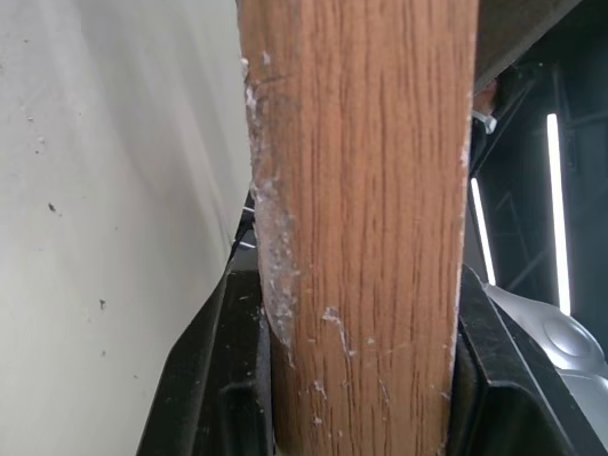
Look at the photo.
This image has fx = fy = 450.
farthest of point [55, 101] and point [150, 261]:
point [150, 261]
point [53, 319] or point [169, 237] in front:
point [53, 319]
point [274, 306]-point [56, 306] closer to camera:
point [274, 306]
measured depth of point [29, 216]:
17.3 cm
